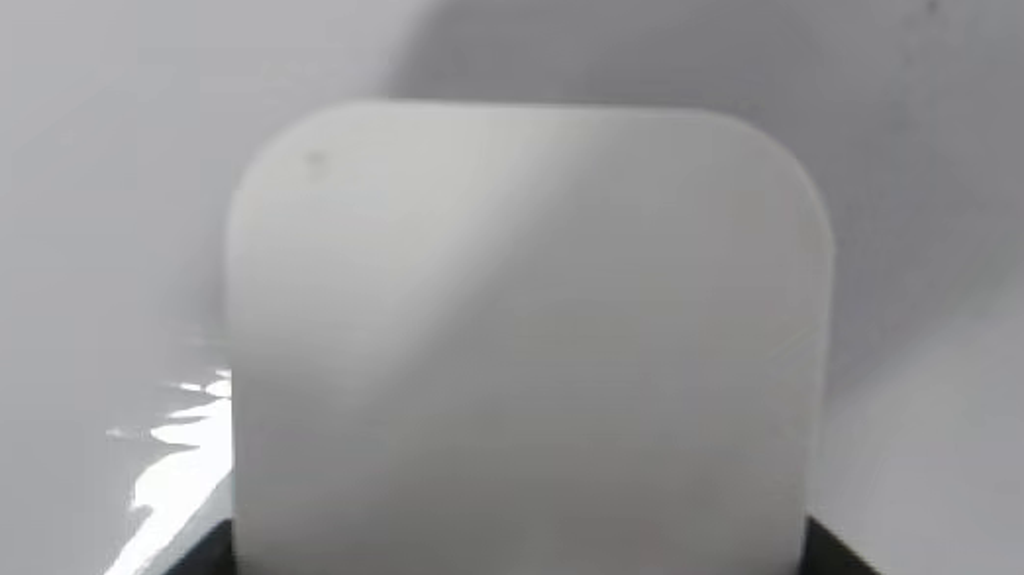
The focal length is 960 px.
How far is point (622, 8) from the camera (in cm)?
16.4
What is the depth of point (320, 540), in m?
0.102
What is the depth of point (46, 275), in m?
0.178
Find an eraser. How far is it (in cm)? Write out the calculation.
Location: (524, 430)
Edges: (236, 490), (805, 490)
Apparent size = 805 − 236 = 569 px
True size ≈ 6.0 cm
Depth = focal length × true size / apparent size = 960 × 6.0 / 569 = 10.1 cm
